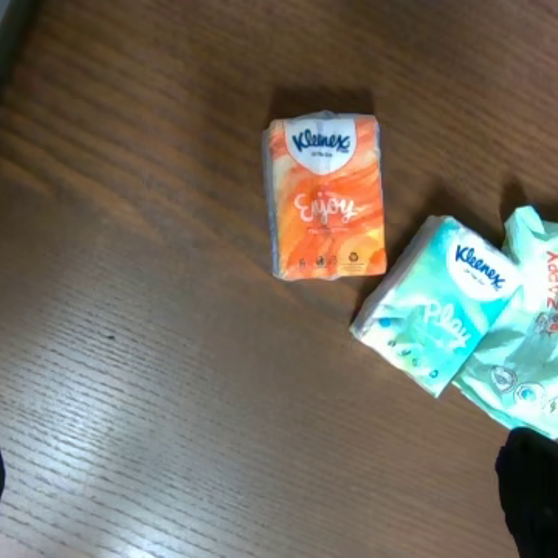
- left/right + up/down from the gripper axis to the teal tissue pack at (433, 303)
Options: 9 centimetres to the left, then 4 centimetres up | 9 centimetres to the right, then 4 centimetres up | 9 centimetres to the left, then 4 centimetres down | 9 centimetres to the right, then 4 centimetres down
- 9 centimetres to the right, then 4 centimetres down
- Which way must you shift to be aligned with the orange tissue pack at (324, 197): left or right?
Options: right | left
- right
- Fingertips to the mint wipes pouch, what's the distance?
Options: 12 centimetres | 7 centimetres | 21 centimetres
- 21 centimetres
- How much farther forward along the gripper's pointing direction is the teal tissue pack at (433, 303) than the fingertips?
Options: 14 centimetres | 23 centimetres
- 14 centimetres
